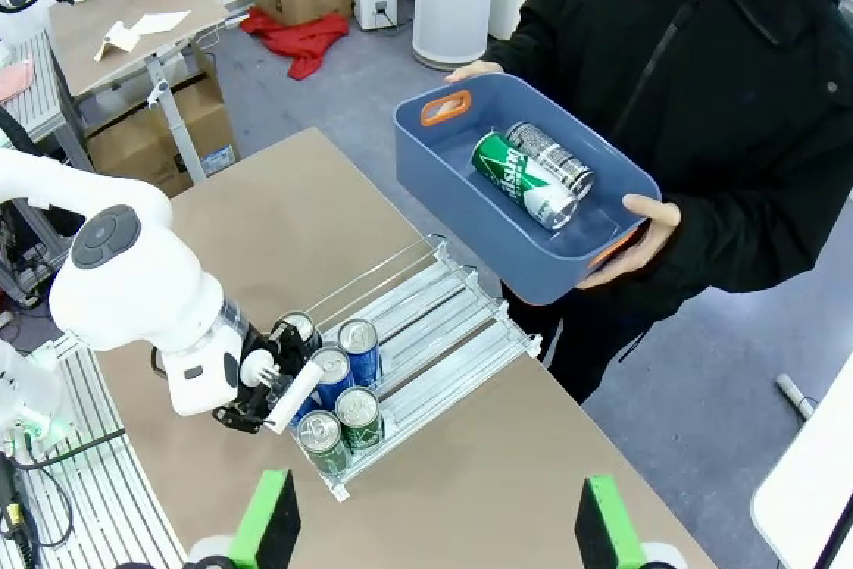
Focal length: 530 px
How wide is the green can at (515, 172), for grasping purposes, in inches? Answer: 2.0 inches
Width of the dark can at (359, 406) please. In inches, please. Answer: 1.9 inches
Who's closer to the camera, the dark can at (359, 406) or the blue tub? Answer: the blue tub
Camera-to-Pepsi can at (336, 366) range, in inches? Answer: 25.2 inches
